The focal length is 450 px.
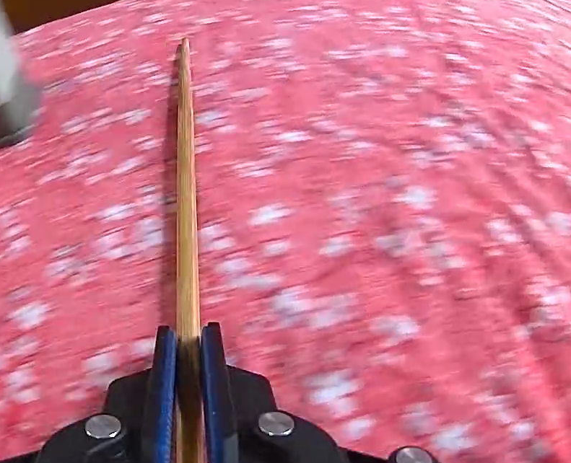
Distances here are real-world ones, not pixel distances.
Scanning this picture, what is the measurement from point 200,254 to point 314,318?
45 mm

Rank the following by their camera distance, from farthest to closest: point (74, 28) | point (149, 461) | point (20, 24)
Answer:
point (20, 24) → point (74, 28) → point (149, 461)

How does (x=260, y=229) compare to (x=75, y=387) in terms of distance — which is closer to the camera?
(x=75, y=387)

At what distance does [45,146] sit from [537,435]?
233mm

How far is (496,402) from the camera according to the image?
114 millimetres

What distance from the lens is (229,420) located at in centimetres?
7.7

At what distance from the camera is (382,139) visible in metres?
0.183

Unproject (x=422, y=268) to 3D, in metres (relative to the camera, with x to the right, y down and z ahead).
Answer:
(0.046, 0.012, 0.143)

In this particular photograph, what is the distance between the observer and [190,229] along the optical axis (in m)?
0.149

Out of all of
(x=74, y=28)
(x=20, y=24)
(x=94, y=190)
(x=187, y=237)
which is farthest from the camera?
(x=20, y=24)

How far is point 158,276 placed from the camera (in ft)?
0.472

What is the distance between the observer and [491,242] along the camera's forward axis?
0.485 feet

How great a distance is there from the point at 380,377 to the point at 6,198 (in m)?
0.168

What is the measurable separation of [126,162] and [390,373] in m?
0.134

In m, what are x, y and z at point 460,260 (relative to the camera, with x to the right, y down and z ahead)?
(0.060, 0.010, 0.143)

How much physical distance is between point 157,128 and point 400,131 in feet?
0.355

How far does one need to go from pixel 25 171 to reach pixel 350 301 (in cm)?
15.6

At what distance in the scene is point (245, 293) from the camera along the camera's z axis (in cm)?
14.0

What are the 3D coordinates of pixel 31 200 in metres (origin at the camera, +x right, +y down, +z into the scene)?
(-0.108, -0.013, 0.169)

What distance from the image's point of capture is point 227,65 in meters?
0.224

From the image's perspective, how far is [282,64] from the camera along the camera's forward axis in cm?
22.2

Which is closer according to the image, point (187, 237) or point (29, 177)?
point (187, 237)
